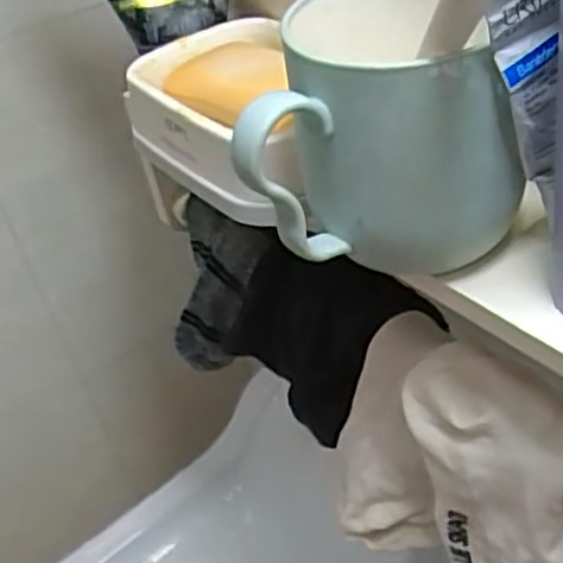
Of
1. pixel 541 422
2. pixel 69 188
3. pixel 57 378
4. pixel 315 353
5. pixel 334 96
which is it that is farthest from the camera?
pixel 57 378

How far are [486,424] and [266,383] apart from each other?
388mm

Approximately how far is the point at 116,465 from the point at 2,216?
276 mm

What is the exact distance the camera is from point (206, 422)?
2.548 feet

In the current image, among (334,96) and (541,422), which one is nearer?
(334,96)

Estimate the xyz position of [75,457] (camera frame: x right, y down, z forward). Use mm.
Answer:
(-178, 153, 731)

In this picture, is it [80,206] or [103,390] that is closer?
[80,206]

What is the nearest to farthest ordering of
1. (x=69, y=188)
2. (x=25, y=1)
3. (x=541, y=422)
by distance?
(x=541, y=422) < (x=25, y=1) < (x=69, y=188)

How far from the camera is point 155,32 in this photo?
0.41m

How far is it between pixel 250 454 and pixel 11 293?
0.23 meters

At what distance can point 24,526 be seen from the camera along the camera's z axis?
719 millimetres

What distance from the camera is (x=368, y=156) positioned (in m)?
0.24

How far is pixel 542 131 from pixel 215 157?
141 mm

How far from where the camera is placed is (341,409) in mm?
389

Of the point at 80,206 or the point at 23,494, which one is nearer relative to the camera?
the point at 80,206

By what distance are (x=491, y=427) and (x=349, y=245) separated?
0.10 meters

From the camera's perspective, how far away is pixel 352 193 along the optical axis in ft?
0.85

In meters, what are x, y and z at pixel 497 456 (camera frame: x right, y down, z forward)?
(0.086, 0.069, 0.312)

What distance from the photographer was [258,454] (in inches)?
26.49

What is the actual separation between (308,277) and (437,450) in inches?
4.03

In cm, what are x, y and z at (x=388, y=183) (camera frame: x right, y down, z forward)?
(3.4, -3.1, 25.0)

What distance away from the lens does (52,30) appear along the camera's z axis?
1.762ft

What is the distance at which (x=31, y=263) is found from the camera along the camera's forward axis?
24.46 inches
